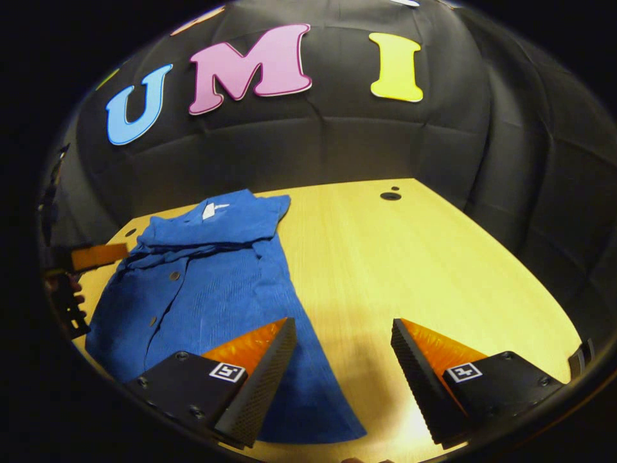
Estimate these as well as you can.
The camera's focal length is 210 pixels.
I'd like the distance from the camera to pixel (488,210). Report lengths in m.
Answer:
Approx. 0.487 m
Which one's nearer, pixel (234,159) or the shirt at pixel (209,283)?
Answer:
The shirt at pixel (209,283)
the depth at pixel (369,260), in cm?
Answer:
Approx. 28.1 cm
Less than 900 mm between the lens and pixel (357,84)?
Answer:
Yes
